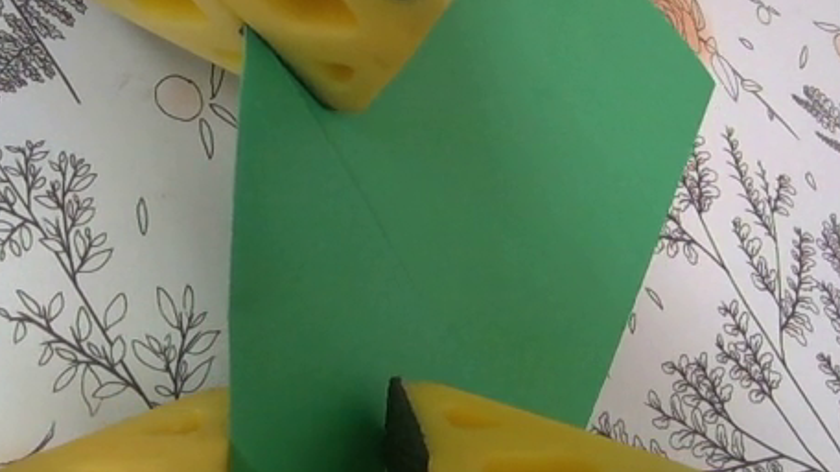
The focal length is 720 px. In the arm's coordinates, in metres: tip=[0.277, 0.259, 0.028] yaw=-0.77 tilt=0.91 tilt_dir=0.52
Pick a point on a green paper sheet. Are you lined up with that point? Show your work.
Green paper sheet: pixel (455, 235)
Where the gripper would land, going straight down: (326, 417)
Error right in the picture ≈ 0.025 m
Error up in the picture ≈ 0.029 m
Picture right, in the arm's axes = (cos(yaw), sin(yaw)) = (cos(-0.77), sin(-0.77)) = (0.718, -0.696)
Picture up, in the arm's axes = (-sin(yaw), cos(yaw)) = (0.696, 0.718)
Move = error right × picture right + error up × picture up = 0.025 × (0.718, -0.696) + 0.029 × (0.696, 0.718) = (0.038, 0.003) m
Target = tip + move = (0.277, 0.259) + (0.038, 0.003) = (0.315, 0.262) m
Length of the move = √(0.038² + 0.003²) = 0.038 m
Lined up (within 0.02 m)? 0.038 ≥ 0.02, so no
